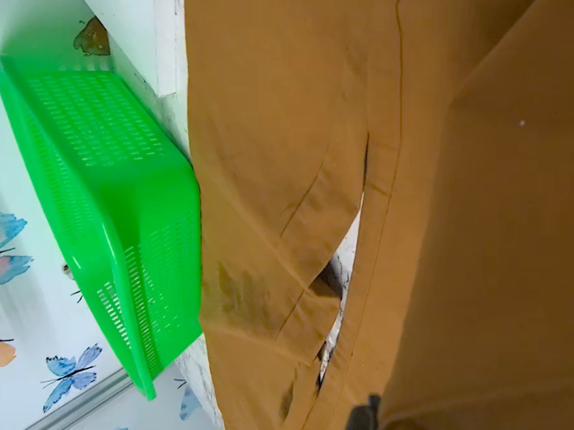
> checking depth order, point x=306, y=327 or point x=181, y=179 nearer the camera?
point x=306, y=327
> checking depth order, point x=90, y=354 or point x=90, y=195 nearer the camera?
point x=90, y=195
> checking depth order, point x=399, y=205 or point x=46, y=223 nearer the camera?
point x=399, y=205
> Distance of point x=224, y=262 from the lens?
0.451 meters
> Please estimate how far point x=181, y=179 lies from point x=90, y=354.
0.623 meters
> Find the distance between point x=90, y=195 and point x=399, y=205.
0.257 meters
